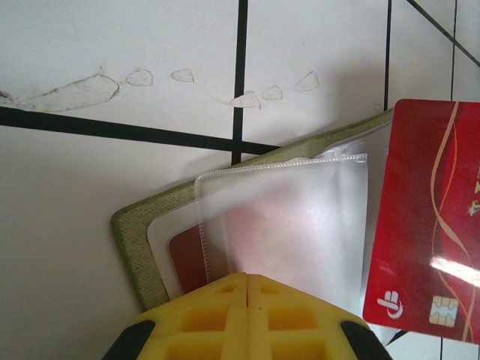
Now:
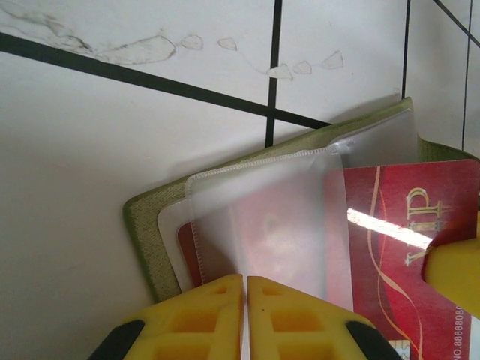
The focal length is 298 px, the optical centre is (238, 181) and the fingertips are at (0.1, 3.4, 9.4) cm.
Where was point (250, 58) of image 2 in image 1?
[211, 88]
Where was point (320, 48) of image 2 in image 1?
[292, 70]
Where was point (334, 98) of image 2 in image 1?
[309, 122]
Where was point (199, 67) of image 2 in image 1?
[150, 105]
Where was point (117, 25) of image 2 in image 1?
[44, 67]
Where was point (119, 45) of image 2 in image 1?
[48, 90]
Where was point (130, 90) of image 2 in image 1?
[64, 139]
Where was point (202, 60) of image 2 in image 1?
[152, 97]
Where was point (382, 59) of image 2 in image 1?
[363, 75]
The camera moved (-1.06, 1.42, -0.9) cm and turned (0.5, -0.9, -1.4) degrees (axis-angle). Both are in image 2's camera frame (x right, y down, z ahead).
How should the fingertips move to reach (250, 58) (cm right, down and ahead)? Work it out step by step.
Match in image 1: (211, 88)
Lens distortion: small
Corrected for the turn = (211, 88) rotated by (-0.5, 0.9, 1.4) degrees = (218, 90)
Disparity in x = 218 - 250 = -32 px
Pixels from centre = 218 - 238 = -20 px
Depth = (focal length × move right - pixels from centre × move ahead) / disparity = (298 × (-1.06) - (-20) × (-0.9)) / (-32) = (-315.88 - 18) / (-32) = -333.88 / (-32) = 10.4 cm
Right of the camera = (x - centre x) × depth / focal length = (250 - 238) × 10.4 / 298 = 0.4 cm
Down from the camera = (y - centre y) × depth / focal length = (58 - 181) × 10.4 / 298 = -4.3 cm
From the fingertips = (right, down, depth) - fingertips = (0.4, -4.3, 10.4) - (0.1, 3.4, 9.4) = (0.3, -7.7, 1.0) cm
Would closing now pinch that exact spot? no
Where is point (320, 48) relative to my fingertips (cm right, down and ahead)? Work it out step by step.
Match in image 1: (292, 70)
Lens distortion: small
Corrected for the turn = (292, 70) rotated by (-0.5, 0.9, 1.4) degrees = (299, 74)
Disparity in y = 74 - 48 = 26 px
Pixels from centre = 74 - 181 = -107 px
Depth = (focal length × move down - pixels from centre × move ahead) / disparity = (298 × 1.42 - (-107) × (-0.9)) / 26 = (423.16 - 96.3) / 26 = 326.86 / 26 = 12.6 cm
Right of the camera = (x - centre x) × depth / focal length = (320 - 238) × 12.6 / 298 = 3.5 cm
Down from the camera = (y - centre y) × depth / focal length = (48 - 181) × 12.6 / 298 = -5.6 cm
From the fingertips = (right, down, depth) - fingertips = (3.5, -5.6, 12.6) - (0.1, 3.4, 9.4) = (3.4, -9.0, 3.2) cm
Would closing now pinch that exact spot? no
